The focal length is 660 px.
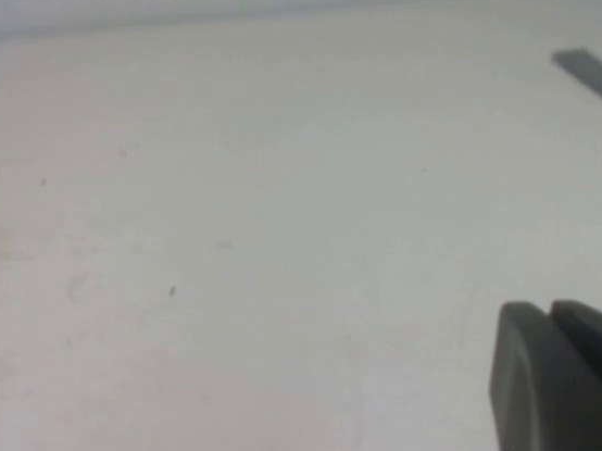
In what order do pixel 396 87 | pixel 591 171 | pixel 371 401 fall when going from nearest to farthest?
1. pixel 371 401
2. pixel 591 171
3. pixel 396 87

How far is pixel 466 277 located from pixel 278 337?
0.11 meters

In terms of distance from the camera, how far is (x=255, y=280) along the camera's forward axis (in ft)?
1.22

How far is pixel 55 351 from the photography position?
34.2 centimetres

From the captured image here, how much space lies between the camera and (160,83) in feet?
1.94

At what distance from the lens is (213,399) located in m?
0.31

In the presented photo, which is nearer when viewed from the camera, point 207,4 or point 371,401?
point 371,401

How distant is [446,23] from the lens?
2.128ft

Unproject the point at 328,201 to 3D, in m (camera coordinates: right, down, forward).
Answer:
(0.018, -0.016, 0.428)

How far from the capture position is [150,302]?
1.198ft

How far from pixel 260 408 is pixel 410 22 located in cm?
47.2

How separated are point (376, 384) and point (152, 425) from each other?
0.10 metres

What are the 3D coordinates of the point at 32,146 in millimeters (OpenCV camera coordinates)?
(-209, -62, 515)

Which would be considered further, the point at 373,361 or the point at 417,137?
the point at 417,137

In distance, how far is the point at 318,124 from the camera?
510 millimetres

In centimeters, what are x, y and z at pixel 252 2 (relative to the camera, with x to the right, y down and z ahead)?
(-4.8, -22.3, 66.6)

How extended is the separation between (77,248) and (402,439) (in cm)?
23.4

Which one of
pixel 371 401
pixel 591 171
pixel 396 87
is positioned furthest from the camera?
pixel 396 87

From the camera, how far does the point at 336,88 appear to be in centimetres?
55.8

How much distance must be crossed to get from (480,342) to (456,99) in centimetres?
25.7

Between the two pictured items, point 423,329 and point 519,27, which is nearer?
point 423,329

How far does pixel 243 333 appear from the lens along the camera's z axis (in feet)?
1.12

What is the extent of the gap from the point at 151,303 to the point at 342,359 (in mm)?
113
